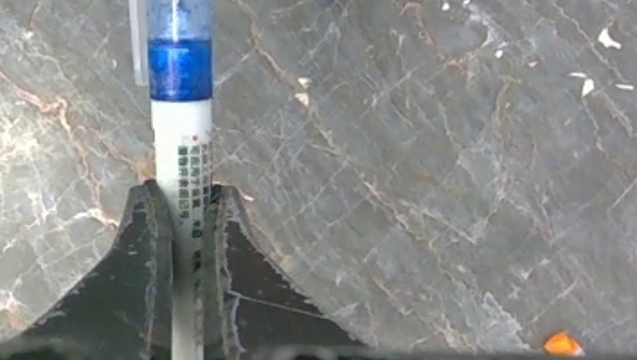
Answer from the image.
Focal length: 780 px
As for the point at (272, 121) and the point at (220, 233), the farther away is the point at (272, 121).
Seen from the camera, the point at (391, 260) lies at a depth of 33.6 centimeters.
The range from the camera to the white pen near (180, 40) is 13.3 centimeters.
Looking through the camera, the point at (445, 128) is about 34.8 centimeters away.
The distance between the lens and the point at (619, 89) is 36.8 centimeters.
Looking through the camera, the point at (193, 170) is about 13.8 centimeters away.
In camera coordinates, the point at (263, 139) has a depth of 33.1 centimeters.
